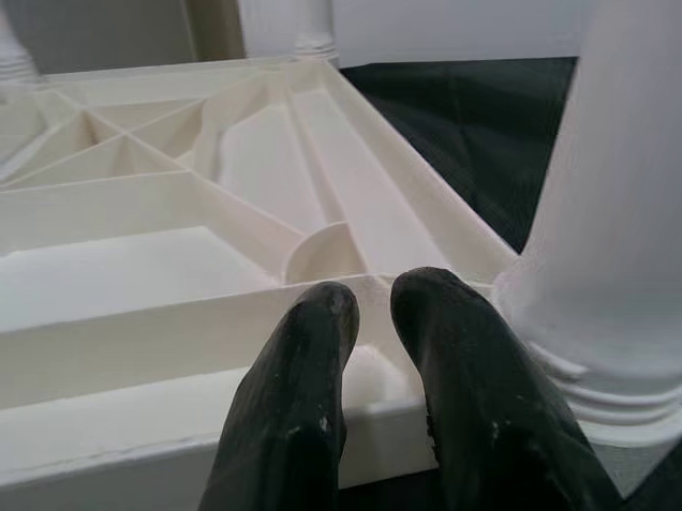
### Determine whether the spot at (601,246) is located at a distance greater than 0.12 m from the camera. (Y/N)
N

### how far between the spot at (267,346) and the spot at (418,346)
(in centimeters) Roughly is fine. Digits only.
3

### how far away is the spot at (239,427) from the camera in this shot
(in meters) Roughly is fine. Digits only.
0.06

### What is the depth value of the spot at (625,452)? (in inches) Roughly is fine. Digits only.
3

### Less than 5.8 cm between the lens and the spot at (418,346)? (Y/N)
N

